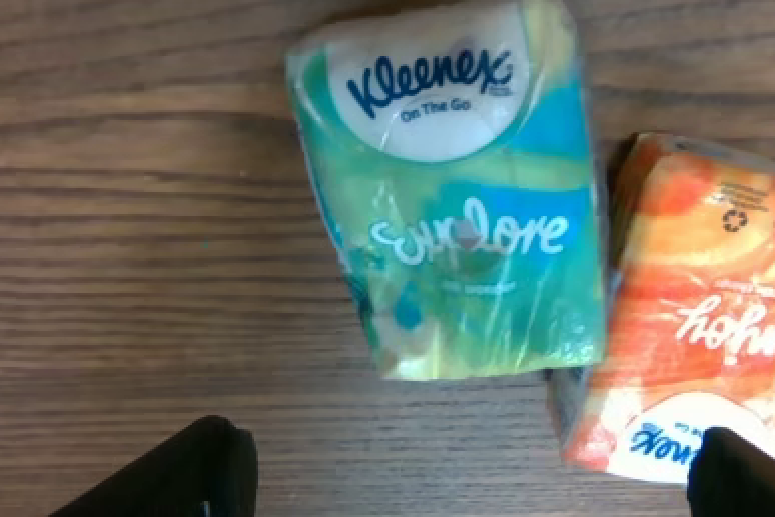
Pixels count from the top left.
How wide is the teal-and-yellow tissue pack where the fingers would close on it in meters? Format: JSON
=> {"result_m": 0.054}
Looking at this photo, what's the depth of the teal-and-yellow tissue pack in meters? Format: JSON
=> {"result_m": 0.116}
